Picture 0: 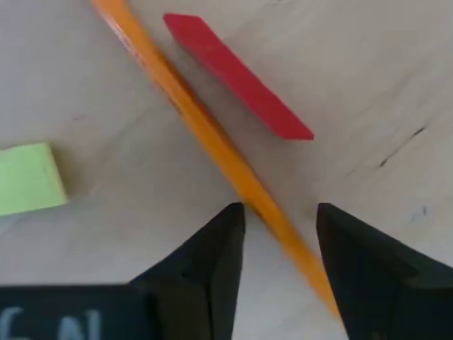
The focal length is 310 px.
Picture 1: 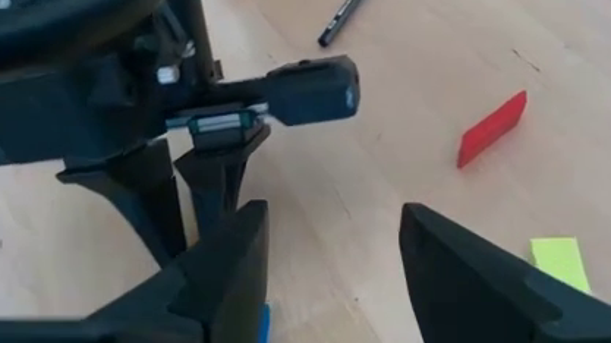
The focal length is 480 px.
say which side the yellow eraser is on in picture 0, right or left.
Left
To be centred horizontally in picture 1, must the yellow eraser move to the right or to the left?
Left
